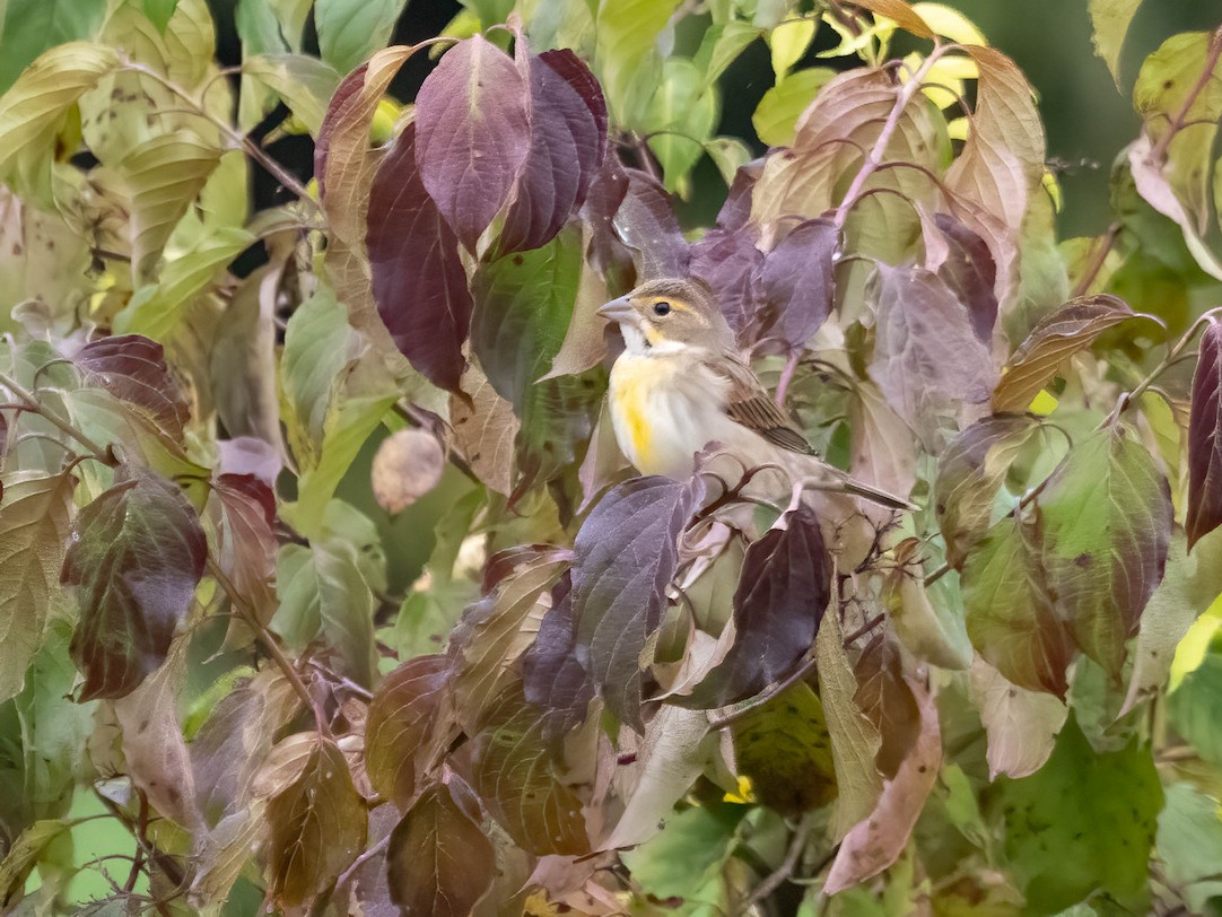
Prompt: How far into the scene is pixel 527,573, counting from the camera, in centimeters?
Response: 75.7 centimeters

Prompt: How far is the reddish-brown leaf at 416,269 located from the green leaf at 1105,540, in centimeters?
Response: 24.5 centimeters

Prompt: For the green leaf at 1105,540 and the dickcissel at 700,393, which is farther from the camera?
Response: the dickcissel

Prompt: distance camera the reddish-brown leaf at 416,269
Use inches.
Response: 30.1 inches

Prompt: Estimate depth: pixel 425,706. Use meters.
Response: 0.776 meters

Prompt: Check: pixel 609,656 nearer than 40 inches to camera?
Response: yes

